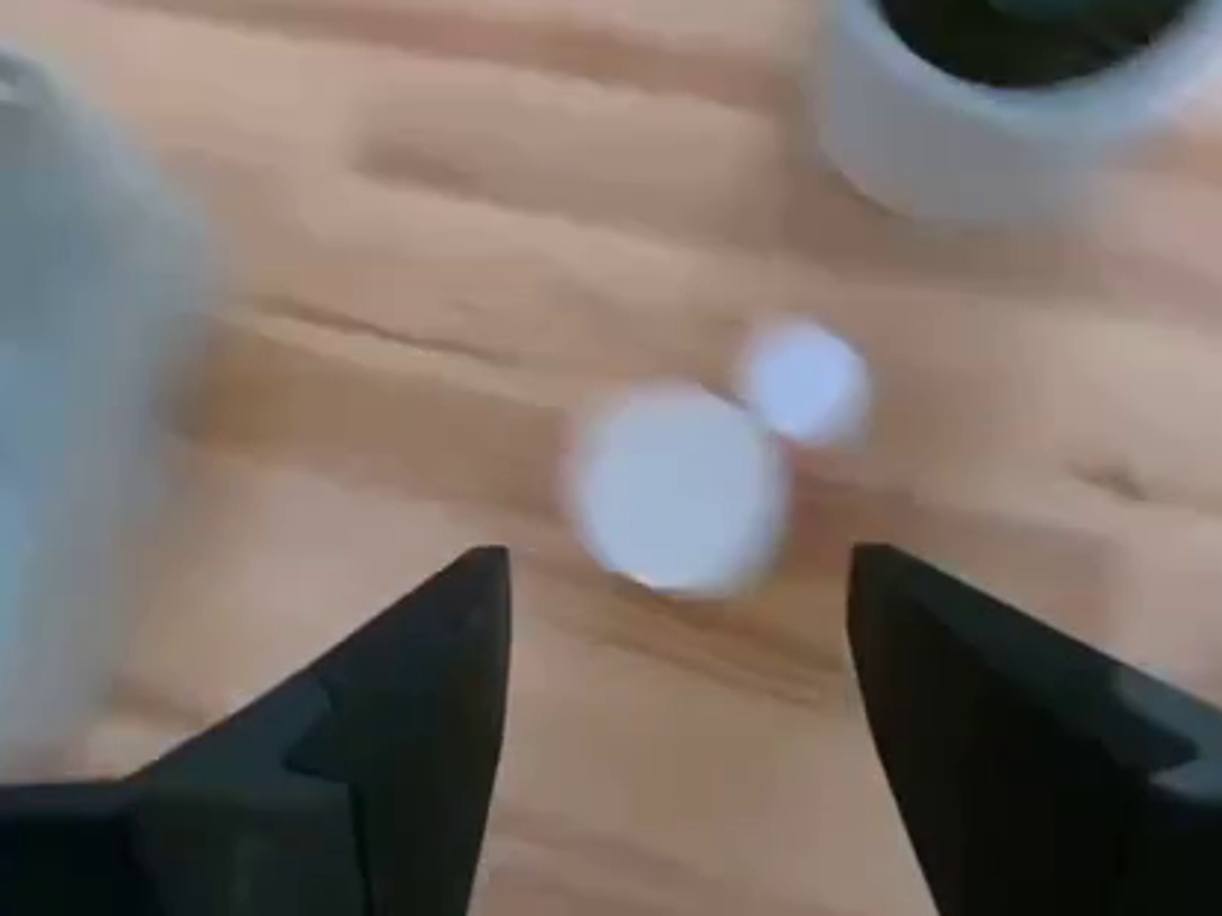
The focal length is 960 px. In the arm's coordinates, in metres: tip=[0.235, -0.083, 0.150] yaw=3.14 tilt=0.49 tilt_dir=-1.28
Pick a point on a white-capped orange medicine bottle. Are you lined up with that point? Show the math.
White-capped orange medicine bottle: at (675, 487)
Going straight down, the gripper lands at: (722, 554)
Error right in the picture ≈ -0.010 m
Error up in the picture ≈ 0.015 m
Picture right, in the arm's axes = (cos(yaw), sin(yaw)) = (cos(3.14), sin(3.14)) = (-1.000, 0.002)
Picture up, in the arm's axes = (-sin(yaw), cos(yaw)) = (-0.002, -1.000)
Move = error right · picture right + error up · picture up = -0.010 · (-1.000, 0.002) + 0.015 · (-0.002, -1.000) = (0.010, -0.015) m
Target = tip + move = (0.235, -0.083) + (0.010, -0.015) = (0.245, -0.098) m
Distance to move = √(0.010² + (-0.015)²) = 0.018 m
Lined up (within 0.02 m)? 0.018 < 0.02, so yes
